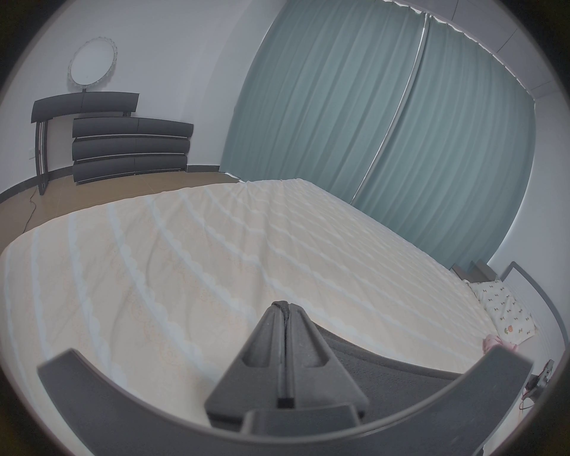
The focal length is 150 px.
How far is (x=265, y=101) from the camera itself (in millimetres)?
1400

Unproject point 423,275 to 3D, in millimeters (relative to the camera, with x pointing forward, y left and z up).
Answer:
(490, -578, -200)

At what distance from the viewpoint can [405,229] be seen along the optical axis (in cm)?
114.7

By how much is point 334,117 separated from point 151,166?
5.895 ft

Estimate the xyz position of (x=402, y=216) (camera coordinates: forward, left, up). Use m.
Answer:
(1.138, -1.022, 0.098)

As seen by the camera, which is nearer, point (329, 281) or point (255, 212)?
point (329, 281)

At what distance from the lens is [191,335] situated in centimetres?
12.6

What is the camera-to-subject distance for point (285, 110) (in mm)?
1347

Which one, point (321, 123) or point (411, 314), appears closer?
point (411, 314)

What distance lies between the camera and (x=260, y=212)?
1.337 ft

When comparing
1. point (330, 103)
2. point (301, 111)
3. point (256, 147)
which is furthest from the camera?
point (256, 147)

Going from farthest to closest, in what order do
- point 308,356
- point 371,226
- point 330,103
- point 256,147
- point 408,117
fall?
point 256,147, point 330,103, point 408,117, point 371,226, point 308,356

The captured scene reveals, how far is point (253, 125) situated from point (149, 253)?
1.84 meters

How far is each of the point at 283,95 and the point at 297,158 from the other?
0.72 metres

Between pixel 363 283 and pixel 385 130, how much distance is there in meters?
1.35

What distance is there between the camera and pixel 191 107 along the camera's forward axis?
116.8 cm

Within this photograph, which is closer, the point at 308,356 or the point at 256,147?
the point at 308,356

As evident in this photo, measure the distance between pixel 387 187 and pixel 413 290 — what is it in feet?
3.46

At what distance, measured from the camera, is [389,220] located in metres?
1.20

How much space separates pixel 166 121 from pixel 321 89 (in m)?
1.50

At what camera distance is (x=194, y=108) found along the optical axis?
1.21 m

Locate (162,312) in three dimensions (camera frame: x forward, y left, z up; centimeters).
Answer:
(12.9, 13.5, -9.3)

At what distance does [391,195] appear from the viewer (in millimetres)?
1136
